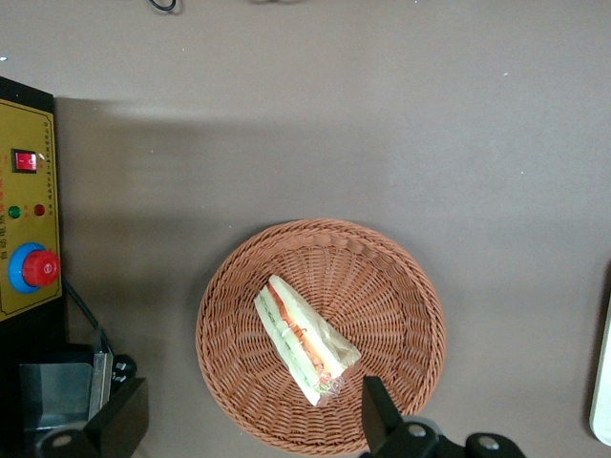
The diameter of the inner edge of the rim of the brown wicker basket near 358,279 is 27.2 centimetres.
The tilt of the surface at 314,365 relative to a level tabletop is 43°.
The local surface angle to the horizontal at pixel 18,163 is 89°.
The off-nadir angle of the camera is 6°.
